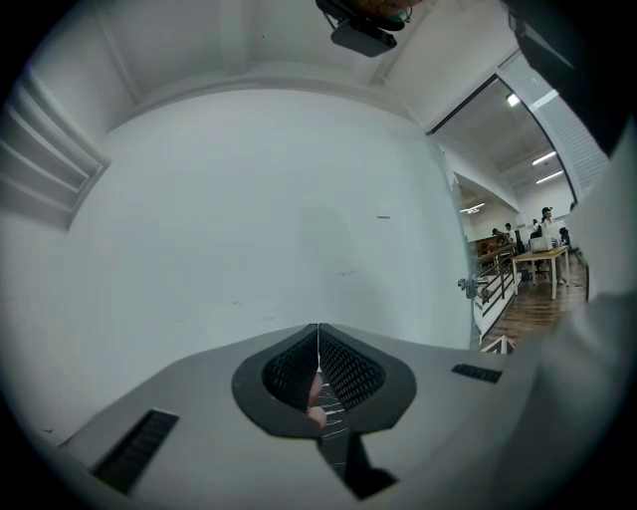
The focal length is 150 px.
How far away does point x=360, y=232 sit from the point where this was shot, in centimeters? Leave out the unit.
73
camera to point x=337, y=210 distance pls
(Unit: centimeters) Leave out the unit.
71
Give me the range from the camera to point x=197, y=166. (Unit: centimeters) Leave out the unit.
55
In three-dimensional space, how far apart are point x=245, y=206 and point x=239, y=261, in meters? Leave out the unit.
0.24
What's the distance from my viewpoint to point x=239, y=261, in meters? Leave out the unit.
0.57
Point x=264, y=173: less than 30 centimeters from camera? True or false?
False
